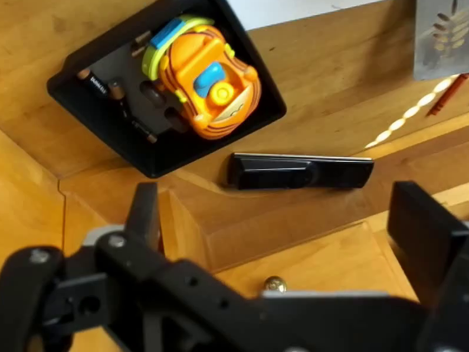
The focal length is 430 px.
1. Do you know how wide the black tray is, in centimetres? Number only.
17
2. How wide is the stapler from the gripper's point of view, in centimetres? Number only.
5
3. What length does the stapler have, in centimetres? Number only.
19
